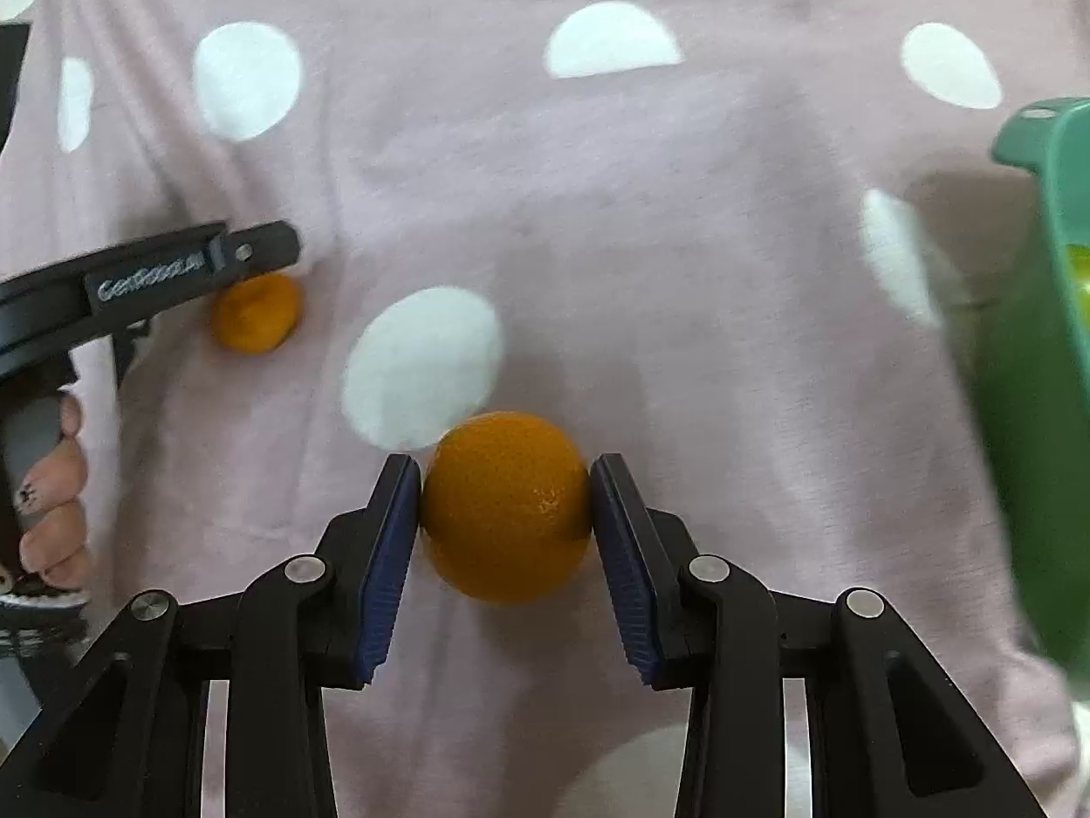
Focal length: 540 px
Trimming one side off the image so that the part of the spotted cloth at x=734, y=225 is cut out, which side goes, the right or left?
right
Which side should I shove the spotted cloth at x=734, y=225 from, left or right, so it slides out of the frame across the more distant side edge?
right
